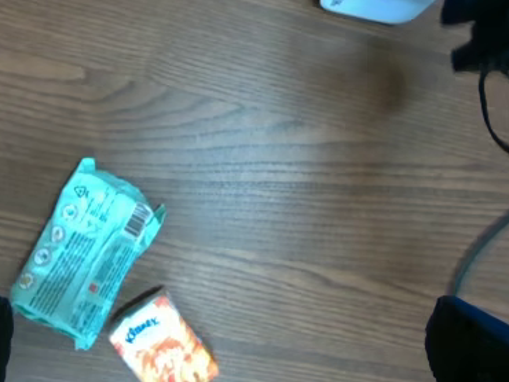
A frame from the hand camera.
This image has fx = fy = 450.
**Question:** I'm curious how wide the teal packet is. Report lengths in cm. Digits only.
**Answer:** 6.8

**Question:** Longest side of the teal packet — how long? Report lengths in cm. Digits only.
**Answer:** 11.6

